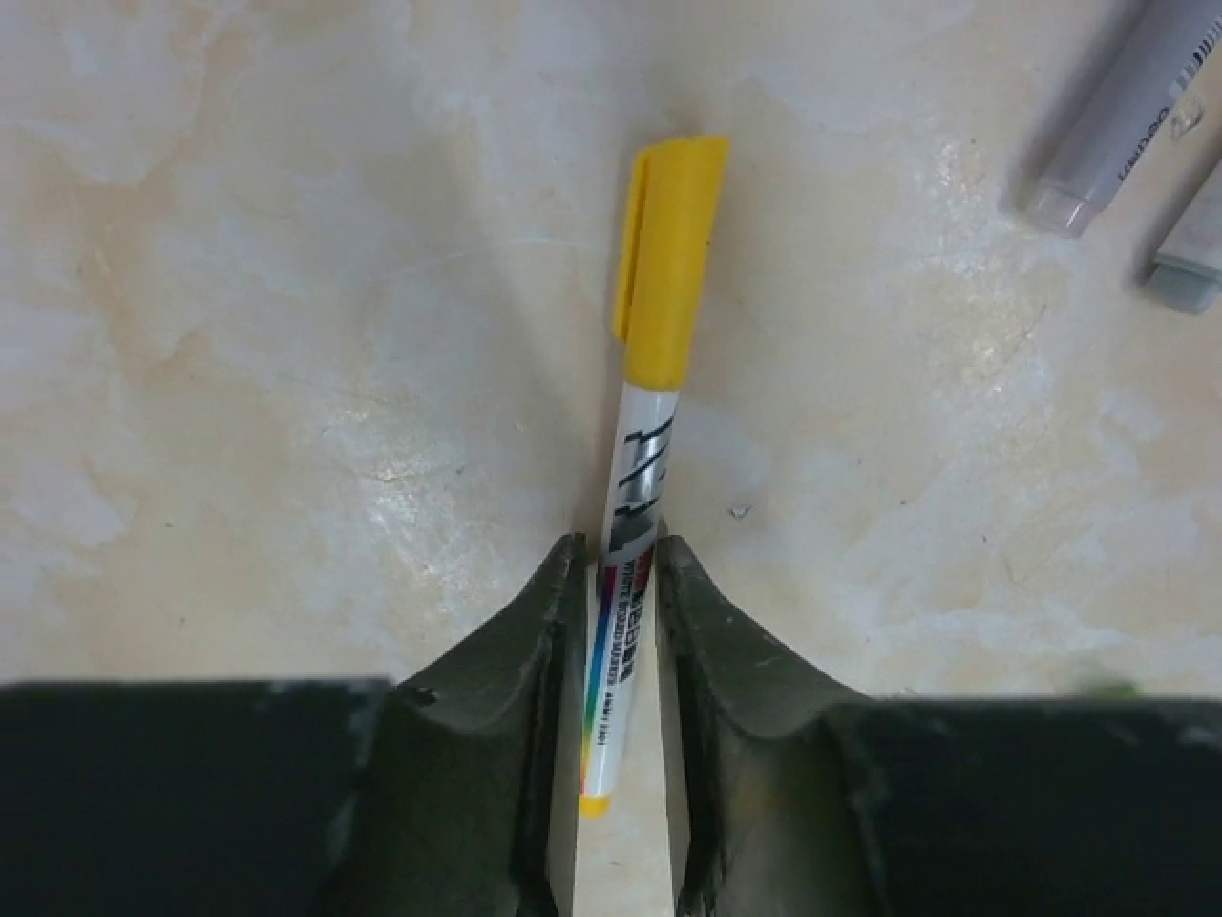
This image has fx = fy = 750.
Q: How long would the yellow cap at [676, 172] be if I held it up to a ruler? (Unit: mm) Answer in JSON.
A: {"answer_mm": 40}
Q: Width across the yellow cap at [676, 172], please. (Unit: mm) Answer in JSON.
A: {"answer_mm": 14}
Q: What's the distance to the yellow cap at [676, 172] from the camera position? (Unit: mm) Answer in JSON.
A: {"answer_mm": 116}
